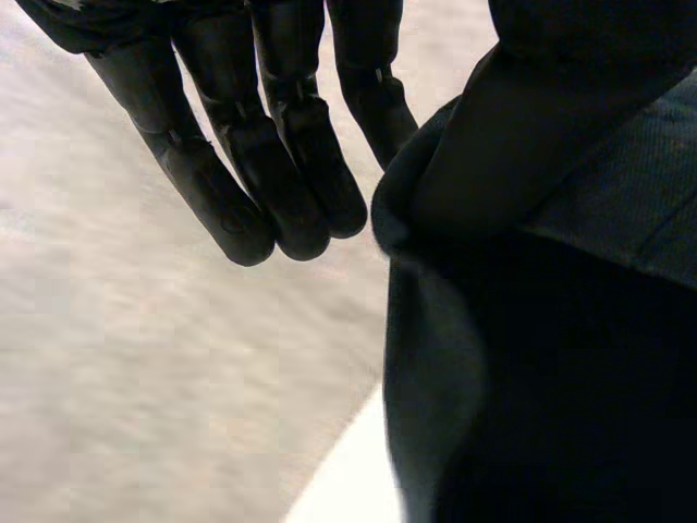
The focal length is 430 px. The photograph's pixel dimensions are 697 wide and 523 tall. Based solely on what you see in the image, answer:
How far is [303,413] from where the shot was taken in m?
0.577

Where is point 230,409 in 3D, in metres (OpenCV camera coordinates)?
(-0.154, 0.186, 0.550)

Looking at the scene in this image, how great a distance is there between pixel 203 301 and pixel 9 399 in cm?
23.0

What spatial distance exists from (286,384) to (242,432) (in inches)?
3.24

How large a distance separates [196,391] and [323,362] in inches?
6.59

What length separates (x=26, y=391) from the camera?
47.7cm

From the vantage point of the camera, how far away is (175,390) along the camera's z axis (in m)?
0.532

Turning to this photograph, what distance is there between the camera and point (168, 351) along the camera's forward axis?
0.531 meters

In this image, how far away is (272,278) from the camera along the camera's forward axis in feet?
1.884

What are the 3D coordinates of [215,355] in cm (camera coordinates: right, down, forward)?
(-17.2, 11.6, 54.7)

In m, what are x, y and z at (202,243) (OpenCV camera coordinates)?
(-0.190, -0.028, 0.550)

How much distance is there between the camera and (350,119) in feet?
2.073

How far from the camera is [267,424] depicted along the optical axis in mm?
563

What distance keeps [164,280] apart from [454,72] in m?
0.555

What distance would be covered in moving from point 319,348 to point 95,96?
0.425 m

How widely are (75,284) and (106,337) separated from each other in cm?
7.1

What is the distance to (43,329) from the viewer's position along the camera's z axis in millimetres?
488

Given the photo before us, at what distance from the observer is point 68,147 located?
1.666ft
